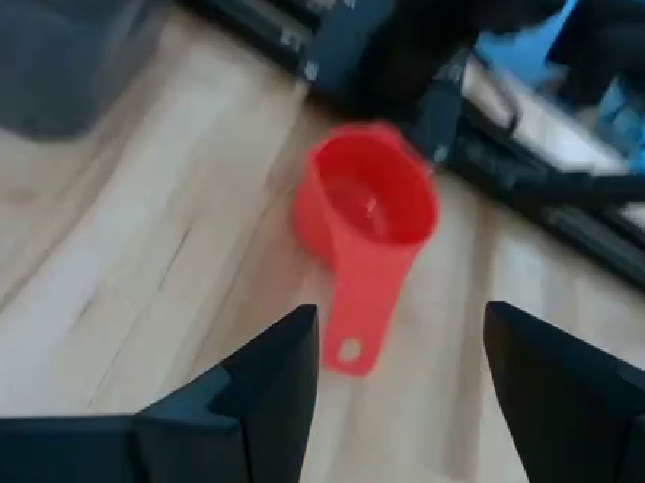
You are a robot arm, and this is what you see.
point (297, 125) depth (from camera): 0.324 meters
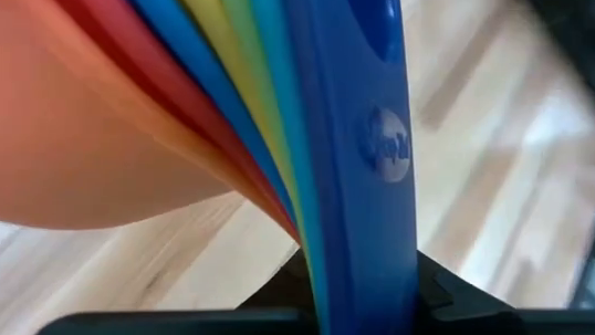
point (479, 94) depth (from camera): 0.338 meters
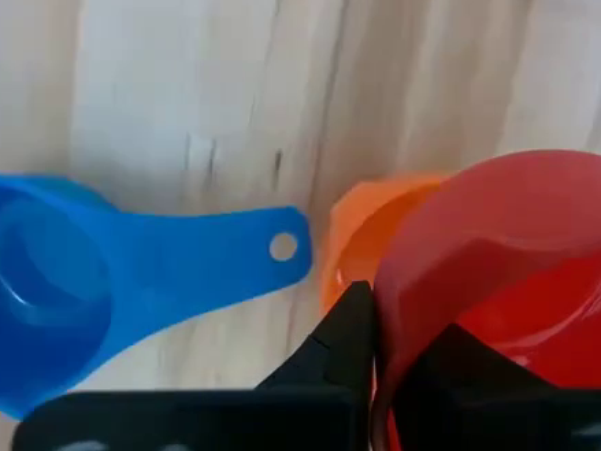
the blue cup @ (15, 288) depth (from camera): 0.180 meters
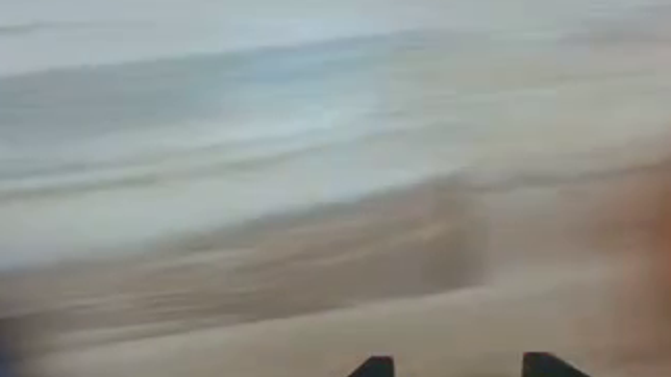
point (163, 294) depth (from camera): 0.212 meters
